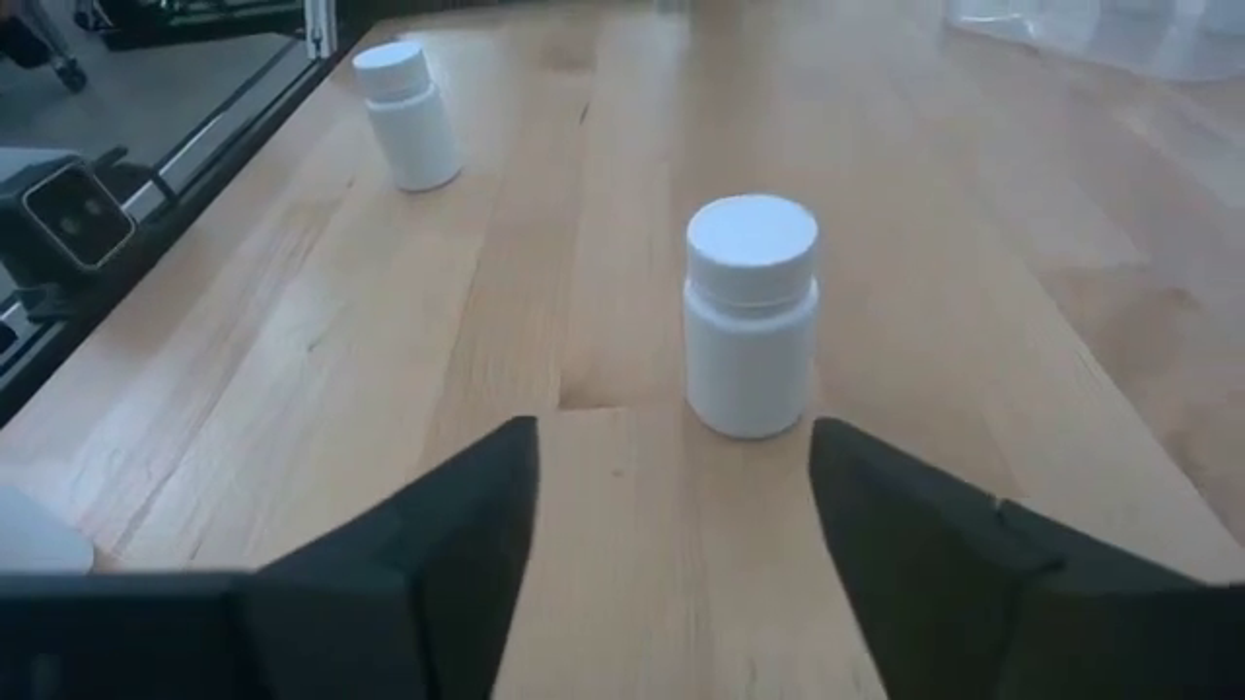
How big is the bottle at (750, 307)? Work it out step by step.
Actual size ≈ 7.7 cm
Opposite edges: (750, 195), (750, 438)
Size in pixels = 438 − 195 = 243 px
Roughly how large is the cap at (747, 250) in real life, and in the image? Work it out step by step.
Actual size ≈ 3.4 cm
Opposite edges: (687, 250), (814, 250)
Size in pixels = 814 − 687 = 127 px
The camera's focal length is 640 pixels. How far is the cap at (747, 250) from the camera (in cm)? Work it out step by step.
Distance from the camera = focal length × actual size ÷ size in pixels = 640 × 3.4 ÷ 127 = 17.1 cm
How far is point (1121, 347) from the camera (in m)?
0.221
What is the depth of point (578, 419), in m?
0.228
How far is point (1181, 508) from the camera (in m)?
0.175
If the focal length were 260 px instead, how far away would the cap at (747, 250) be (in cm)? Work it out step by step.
Distance from the camera = focal length × actual size ÷ size in pixels = 260 × 3.4 ÷ 127 = 7.0 cm
